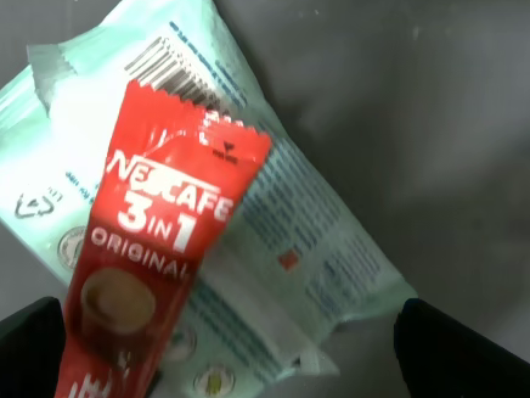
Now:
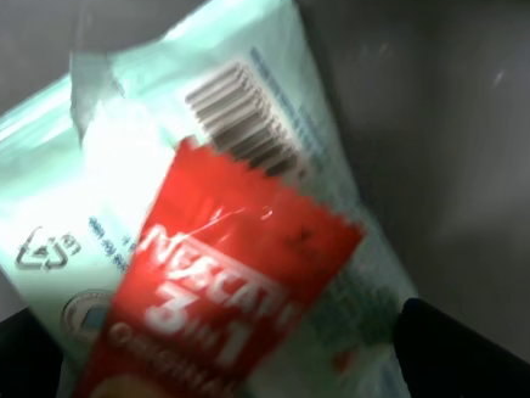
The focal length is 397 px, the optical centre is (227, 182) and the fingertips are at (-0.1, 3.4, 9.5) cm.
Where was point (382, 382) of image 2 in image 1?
[326, 275]
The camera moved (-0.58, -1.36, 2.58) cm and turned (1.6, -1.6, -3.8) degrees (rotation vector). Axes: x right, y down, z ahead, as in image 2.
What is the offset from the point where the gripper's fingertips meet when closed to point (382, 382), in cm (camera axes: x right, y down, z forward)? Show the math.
In image 1: (326, 275)
Lens distortion: small
Without the rotation = (326, 275) rotated by (-1.6, 1.6, 3.8) degrees = (332, 294)
Disparity in y = 294 - 382 = -88 px
Pixels from centre = 294 - 182 = 112 px
Depth = (focal length · move down - pixels from centre · move ahead) / disparity = (397 · (-1.36) - 112 · 2.58) / (-88) = (-539.92 - 288.96) / (-88) = -828.88 / (-88) = 9.4 cm
Right of the camera = (x - centre x) · depth / focal length = (382 - 227) · 9.4 / 397 = 3.7 cm
Down from the camera = (y - centre y) · depth / focal length = (382 - 182) · 9.4 / 397 = 4.7 cm
From the fingertips = (right, down, depth) - fingertips = (3.7, 4.7, 9.4) - (-0.1, 3.4, 9.5) = (3.8, 1.3, -0.1) cm
Would the fingertips close on that exact spot? maybe
